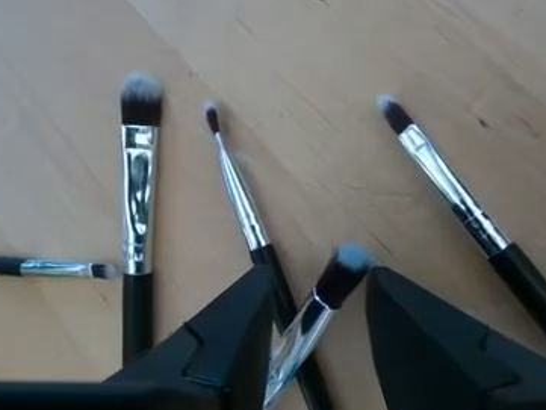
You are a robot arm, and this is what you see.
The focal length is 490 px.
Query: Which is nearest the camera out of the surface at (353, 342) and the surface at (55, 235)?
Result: the surface at (353, 342)
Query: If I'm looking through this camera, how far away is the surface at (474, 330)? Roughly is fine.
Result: 3 inches
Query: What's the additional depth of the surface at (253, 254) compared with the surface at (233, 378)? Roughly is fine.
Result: 2 inches
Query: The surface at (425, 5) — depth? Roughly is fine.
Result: 4 inches
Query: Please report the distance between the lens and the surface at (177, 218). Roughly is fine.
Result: 5 inches
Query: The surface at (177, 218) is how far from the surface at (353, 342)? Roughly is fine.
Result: 2 inches
